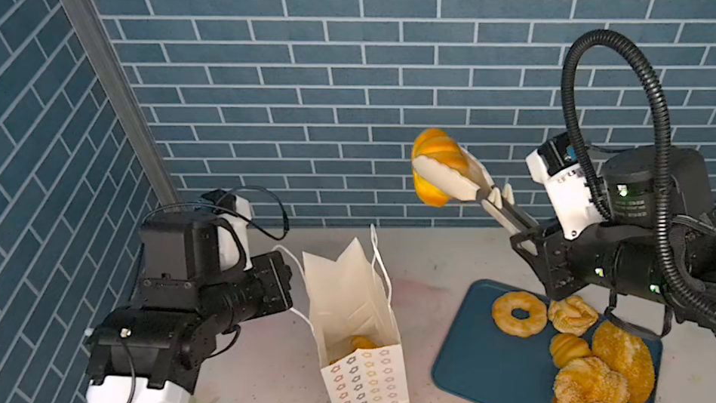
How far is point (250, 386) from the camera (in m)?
0.99
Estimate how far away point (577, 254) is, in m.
0.51
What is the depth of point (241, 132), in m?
1.09
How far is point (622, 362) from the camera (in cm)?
96.3
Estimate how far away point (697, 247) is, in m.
0.42
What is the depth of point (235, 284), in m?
0.59
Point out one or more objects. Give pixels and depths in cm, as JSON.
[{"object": "large sugared twisted bun", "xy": [591, 398], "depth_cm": 91.7}]
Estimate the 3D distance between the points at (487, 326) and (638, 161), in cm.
66.9
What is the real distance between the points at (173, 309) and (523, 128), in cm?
77.0
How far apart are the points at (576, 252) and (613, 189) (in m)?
0.10
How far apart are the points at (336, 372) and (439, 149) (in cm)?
31.3
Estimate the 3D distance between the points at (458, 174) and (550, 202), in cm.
15.4
